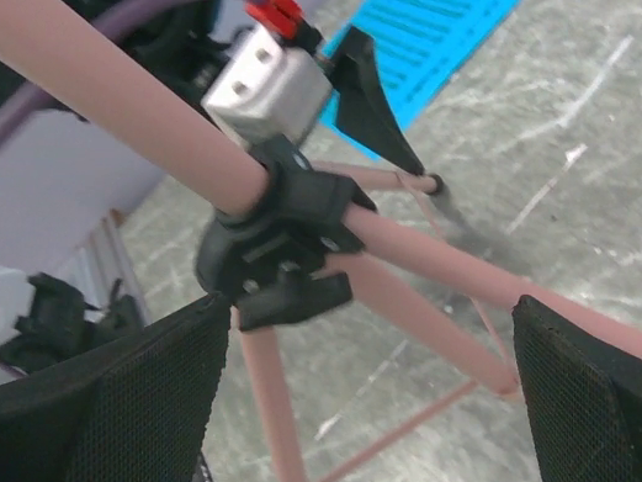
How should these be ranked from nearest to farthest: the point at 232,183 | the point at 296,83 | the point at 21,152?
the point at 232,183
the point at 296,83
the point at 21,152

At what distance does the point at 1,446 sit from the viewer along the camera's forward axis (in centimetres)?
6.8

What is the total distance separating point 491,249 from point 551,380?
33.0 cm

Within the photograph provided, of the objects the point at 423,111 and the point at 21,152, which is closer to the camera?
the point at 423,111

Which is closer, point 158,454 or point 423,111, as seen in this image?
point 158,454

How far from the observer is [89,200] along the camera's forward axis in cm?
83.7

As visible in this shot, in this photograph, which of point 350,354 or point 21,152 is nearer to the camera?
point 350,354

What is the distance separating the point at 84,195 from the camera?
32.64 inches

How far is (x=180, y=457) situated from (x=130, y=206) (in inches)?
31.53

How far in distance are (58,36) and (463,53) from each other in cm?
49.3

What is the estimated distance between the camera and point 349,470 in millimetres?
398

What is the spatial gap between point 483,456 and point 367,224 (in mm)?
259

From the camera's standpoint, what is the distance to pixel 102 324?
68.2 cm

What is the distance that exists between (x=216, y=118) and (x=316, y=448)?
0.949 feet

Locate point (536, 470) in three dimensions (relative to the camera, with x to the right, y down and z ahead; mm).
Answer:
(137, 147, 327)

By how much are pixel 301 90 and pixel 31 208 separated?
0.683m

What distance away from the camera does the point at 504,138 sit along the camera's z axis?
46.4 centimetres

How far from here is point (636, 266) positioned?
1.126 ft

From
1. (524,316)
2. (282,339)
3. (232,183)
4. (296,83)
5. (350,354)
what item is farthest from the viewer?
(282,339)

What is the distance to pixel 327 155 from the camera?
1.995 feet

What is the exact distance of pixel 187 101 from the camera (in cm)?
32.6

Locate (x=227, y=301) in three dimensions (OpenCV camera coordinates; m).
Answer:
(-0.025, 0.016, 0.148)

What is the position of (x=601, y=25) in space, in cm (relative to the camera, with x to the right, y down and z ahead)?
(25.6, -19.7, 45.5)
